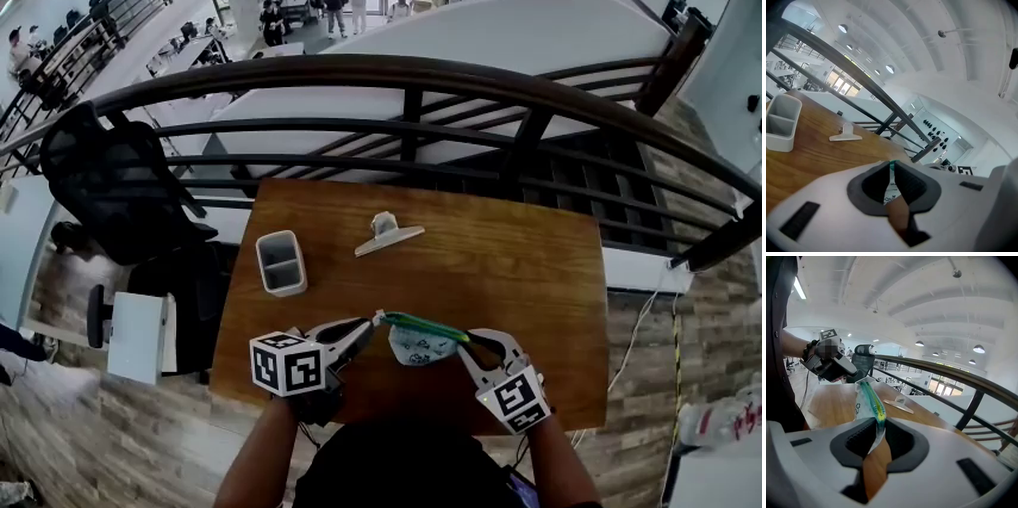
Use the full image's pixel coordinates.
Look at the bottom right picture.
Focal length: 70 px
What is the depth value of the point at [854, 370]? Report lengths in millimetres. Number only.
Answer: 196
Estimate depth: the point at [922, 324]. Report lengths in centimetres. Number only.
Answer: 380.3
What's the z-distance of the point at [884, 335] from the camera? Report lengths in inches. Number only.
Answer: 166.6
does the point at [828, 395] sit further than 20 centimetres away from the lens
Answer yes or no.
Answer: Yes
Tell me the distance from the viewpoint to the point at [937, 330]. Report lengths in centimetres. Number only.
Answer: 385.1
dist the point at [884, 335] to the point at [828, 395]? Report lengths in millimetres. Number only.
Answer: 4948
